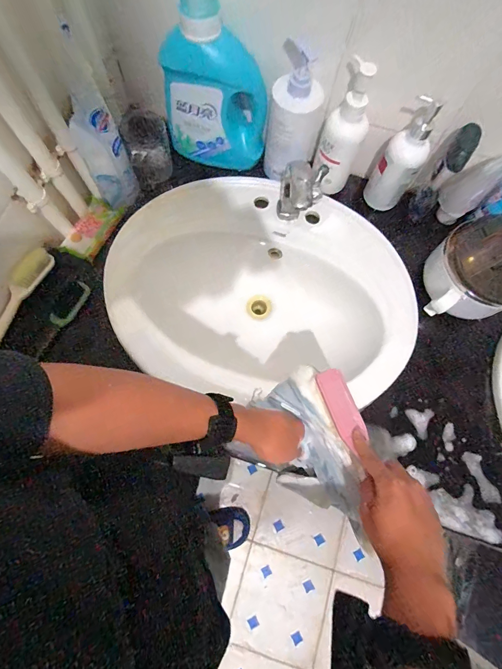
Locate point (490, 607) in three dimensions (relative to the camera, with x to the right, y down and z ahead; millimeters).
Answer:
(726, 827, 1021)

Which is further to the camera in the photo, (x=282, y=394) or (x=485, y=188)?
(x=485, y=188)

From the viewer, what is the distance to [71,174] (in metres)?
0.574

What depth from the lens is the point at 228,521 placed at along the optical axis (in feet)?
3.801

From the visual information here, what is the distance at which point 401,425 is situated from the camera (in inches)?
21.94

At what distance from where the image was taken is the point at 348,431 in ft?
1.419

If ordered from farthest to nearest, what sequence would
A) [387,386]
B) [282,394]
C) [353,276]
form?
[353,276]
[387,386]
[282,394]

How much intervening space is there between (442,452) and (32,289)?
0.727 m

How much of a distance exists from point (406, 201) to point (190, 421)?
22.37 inches

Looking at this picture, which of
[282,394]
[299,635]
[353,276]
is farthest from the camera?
[299,635]

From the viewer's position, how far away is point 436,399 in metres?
0.568

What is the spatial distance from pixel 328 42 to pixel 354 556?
1.391 metres

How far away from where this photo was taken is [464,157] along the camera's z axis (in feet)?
1.723

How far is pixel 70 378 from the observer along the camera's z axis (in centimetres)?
29.3

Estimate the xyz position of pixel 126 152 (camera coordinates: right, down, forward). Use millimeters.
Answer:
(-209, -304, 563)

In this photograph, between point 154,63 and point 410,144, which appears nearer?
point 410,144

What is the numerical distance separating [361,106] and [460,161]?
0.593 feet

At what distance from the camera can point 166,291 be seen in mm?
667

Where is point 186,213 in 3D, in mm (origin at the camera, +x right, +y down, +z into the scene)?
(-118, -221, 618)

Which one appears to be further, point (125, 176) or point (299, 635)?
point (299, 635)

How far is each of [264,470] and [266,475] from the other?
0.016 meters

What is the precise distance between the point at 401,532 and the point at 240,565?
1.023 m

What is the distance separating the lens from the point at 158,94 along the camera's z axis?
0.671 metres
